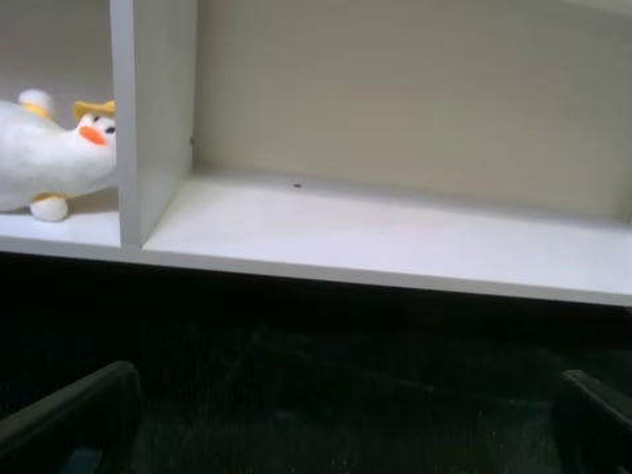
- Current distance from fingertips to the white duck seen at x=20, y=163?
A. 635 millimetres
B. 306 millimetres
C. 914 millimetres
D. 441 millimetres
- B. 306 millimetres
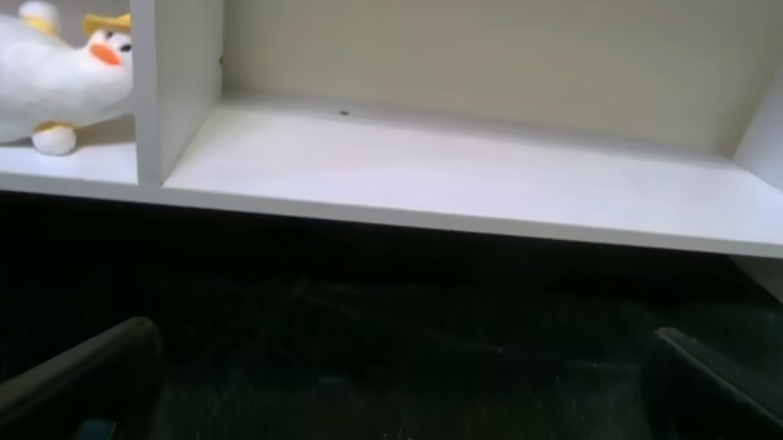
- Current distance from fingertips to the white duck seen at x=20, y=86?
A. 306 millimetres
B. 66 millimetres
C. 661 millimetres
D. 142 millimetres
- A. 306 millimetres
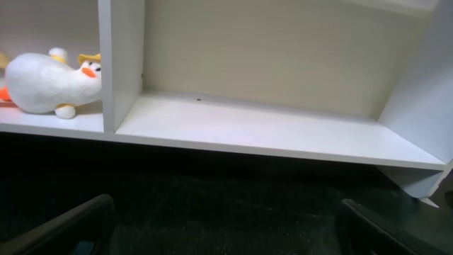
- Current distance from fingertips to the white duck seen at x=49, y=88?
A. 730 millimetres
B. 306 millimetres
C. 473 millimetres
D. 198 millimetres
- B. 306 millimetres
